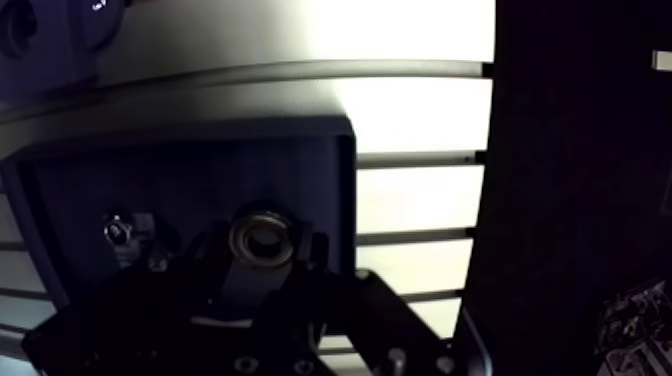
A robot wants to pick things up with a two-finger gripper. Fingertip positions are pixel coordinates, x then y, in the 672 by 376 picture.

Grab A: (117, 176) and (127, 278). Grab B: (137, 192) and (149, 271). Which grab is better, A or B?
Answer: A

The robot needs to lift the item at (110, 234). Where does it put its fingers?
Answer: [[96, 228], [153, 236]]

